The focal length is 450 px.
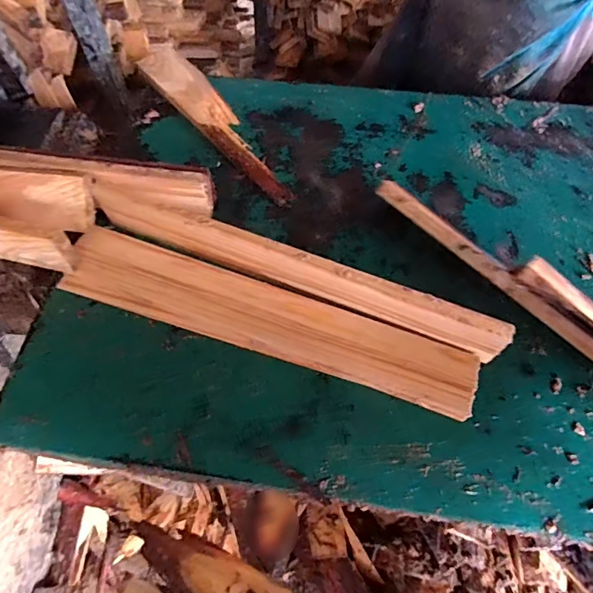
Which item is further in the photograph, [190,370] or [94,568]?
[94,568]

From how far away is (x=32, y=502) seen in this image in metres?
1.001

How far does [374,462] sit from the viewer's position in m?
0.484

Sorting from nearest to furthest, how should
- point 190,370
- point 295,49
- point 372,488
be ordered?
point 372,488 < point 190,370 < point 295,49

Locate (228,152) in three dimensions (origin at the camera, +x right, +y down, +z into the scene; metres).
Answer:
(-0.103, -0.220, 0.691)

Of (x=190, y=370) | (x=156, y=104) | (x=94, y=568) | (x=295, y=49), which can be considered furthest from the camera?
(x=295, y=49)

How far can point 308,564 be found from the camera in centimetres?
78.8

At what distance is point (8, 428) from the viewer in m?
0.497

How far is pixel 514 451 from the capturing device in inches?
19.38

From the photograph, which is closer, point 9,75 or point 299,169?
point 299,169

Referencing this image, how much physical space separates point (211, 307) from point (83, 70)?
719 millimetres

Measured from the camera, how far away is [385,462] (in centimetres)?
48.4

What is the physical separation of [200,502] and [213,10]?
138.0 centimetres

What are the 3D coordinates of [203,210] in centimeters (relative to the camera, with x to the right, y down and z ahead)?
(-12.3, -11.5, 60.1)

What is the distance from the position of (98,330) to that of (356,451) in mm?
338

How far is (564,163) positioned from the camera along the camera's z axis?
70.2 centimetres

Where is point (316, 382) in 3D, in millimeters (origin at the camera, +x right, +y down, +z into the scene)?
(22, 98, 518)

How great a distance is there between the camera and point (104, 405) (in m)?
0.513

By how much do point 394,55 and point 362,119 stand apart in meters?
0.295

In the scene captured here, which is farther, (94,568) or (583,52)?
(94,568)

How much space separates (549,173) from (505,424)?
0.408 metres

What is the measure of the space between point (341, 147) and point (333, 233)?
16.6 cm

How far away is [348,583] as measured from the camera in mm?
770
